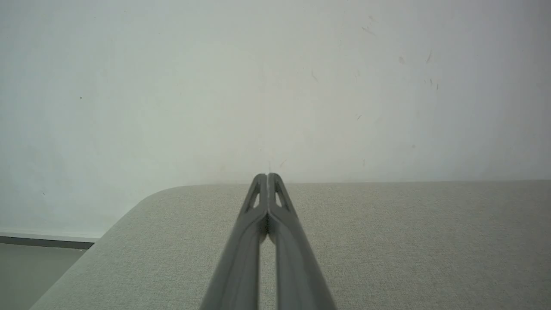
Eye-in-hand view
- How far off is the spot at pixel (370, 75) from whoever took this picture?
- About 50.1cm
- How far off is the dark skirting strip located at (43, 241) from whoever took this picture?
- About 78.6cm
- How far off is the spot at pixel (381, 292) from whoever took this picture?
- About 21.5cm
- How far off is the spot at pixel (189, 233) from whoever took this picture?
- About 34.4cm
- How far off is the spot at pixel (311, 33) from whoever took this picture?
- About 47.0cm
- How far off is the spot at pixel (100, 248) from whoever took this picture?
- About 33.2cm
